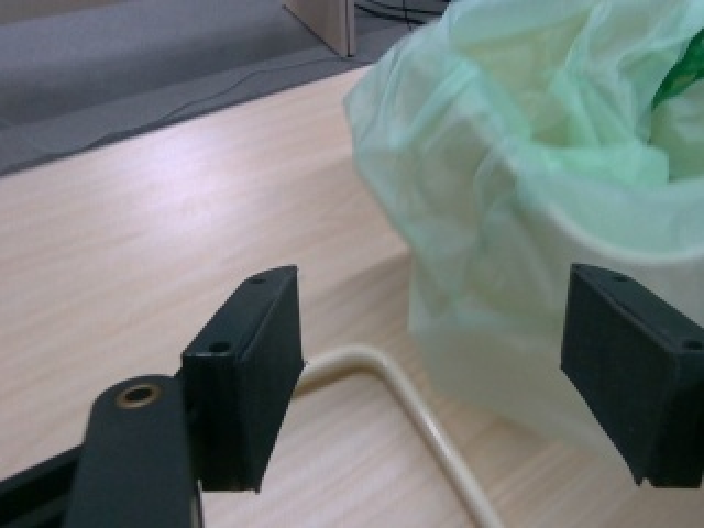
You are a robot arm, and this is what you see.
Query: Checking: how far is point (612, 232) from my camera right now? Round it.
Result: It's 13 cm away.
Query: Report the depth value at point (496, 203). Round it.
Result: I'd say 16 cm.
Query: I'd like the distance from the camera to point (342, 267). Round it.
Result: About 31 cm.
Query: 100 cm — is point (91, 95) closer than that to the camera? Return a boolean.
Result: false
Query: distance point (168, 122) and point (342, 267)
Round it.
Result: I'd say 140 cm.
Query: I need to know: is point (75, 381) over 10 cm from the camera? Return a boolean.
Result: true
